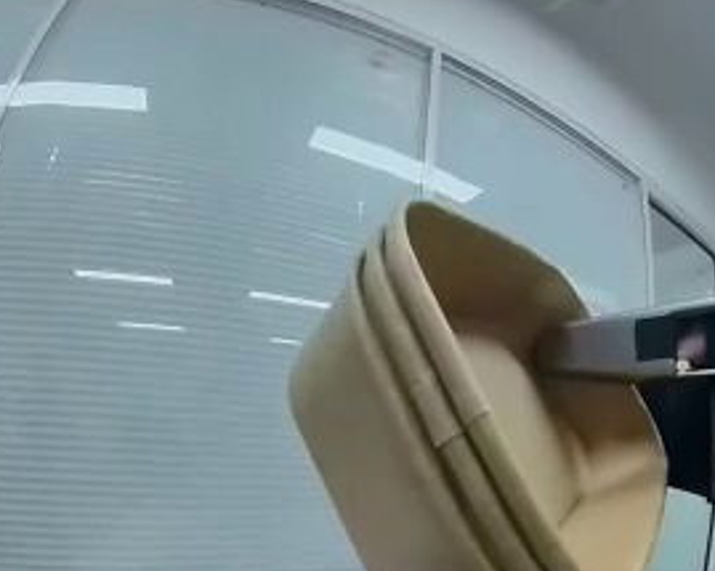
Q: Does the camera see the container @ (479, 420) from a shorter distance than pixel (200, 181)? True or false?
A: True
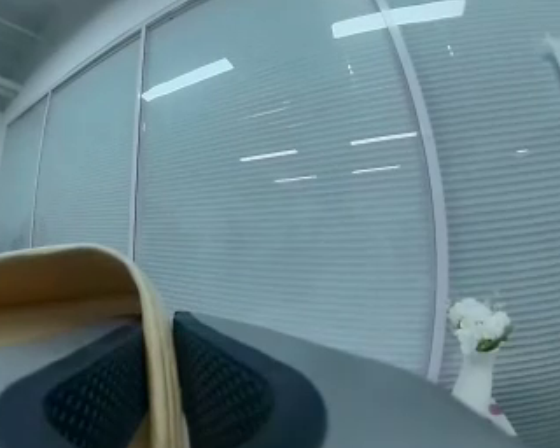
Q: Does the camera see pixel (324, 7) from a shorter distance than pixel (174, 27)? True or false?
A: True
